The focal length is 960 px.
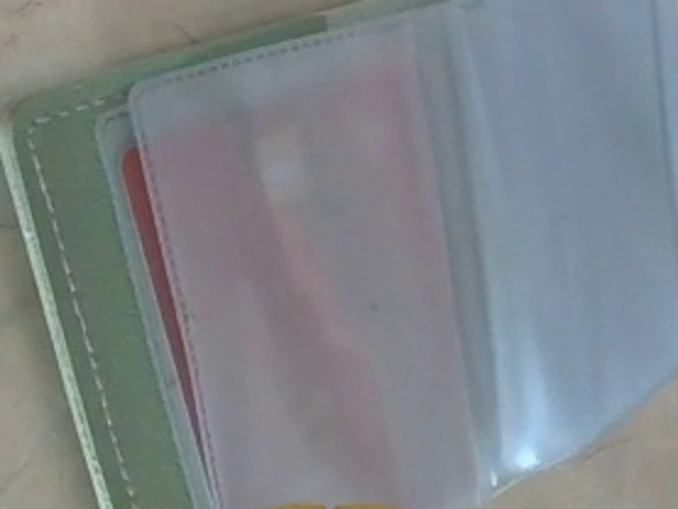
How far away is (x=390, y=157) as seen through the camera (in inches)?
6.39

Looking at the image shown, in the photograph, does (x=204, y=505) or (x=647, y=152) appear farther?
(x=647, y=152)

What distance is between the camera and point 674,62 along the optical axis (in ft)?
0.69

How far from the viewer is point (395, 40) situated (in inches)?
6.27

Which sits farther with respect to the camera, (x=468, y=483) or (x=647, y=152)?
(x=647, y=152)

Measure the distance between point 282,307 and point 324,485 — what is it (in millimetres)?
32

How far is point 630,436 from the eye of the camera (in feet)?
0.77

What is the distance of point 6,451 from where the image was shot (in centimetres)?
13.7

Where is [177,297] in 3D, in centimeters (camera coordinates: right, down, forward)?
(-2.4, 0.6, 14.1)

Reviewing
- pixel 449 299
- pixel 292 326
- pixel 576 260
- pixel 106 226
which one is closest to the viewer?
pixel 106 226

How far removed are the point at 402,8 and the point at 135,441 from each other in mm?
86

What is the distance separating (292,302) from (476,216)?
43 millimetres

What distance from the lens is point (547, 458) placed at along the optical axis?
199mm

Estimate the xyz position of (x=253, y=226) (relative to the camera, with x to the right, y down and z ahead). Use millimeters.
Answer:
(-13, -4, 147)

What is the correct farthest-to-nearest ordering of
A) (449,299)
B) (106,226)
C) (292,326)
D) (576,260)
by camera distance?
1. (576,260)
2. (449,299)
3. (292,326)
4. (106,226)

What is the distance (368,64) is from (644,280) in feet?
0.30

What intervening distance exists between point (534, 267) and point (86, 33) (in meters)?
0.10

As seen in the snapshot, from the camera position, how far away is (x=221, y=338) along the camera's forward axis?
146 mm

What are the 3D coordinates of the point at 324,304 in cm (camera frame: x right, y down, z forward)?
(-0.2, 0.8, 15.7)

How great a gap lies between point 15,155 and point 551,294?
0.11 metres

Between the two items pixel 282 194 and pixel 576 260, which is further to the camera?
pixel 576 260

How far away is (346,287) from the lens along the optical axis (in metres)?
0.16

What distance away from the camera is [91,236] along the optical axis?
0.13m
